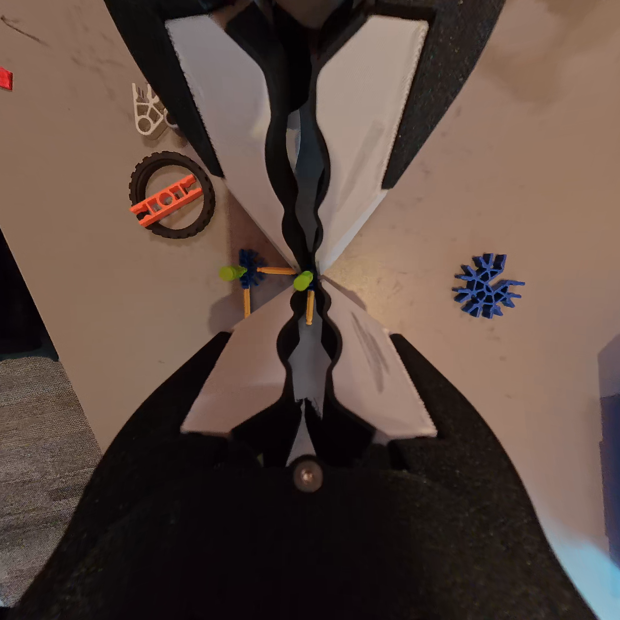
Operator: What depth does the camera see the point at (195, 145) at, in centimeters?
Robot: ~8.9 cm
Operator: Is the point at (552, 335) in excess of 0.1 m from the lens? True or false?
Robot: true
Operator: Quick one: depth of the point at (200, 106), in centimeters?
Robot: ~7.9 cm
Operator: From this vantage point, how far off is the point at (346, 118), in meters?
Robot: ~0.074 m
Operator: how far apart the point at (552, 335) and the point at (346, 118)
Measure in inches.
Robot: ~7.1 in
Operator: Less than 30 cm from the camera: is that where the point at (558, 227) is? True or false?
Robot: true
